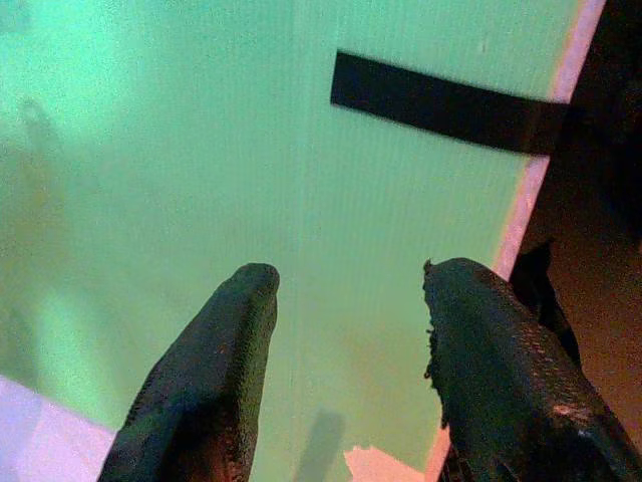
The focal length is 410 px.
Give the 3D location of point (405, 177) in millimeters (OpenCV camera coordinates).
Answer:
(28, -20, 133)

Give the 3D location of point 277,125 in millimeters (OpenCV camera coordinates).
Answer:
(-15, -39, 139)

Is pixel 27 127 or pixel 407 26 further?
pixel 27 127

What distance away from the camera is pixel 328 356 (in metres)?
0.179

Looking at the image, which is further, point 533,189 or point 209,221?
point 209,221

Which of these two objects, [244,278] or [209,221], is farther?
[209,221]

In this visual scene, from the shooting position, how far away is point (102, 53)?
15.1 cm

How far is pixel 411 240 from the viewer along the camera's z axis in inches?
5.59

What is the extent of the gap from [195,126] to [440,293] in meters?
0.110

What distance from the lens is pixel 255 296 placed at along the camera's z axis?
84 mm

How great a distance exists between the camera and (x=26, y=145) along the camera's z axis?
189 mm

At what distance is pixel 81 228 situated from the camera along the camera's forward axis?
201 mm

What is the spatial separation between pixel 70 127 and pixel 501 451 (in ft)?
0.638

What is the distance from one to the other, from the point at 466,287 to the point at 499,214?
0.176ft

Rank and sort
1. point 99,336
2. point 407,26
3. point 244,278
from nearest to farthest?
point 244,278
point 407,26
point 99,336

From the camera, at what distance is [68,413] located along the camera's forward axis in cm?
30.6

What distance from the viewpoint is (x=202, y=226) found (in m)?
0.171

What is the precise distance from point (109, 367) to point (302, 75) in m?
0.221

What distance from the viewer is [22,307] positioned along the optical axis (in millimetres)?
259

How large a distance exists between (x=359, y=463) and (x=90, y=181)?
0.191 metres

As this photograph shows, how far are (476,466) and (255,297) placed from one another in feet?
0.170

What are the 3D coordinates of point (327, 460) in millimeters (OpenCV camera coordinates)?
(3, 119, 215)

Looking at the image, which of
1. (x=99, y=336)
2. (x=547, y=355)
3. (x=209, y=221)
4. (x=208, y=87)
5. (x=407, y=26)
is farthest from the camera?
(x=99, y=336)
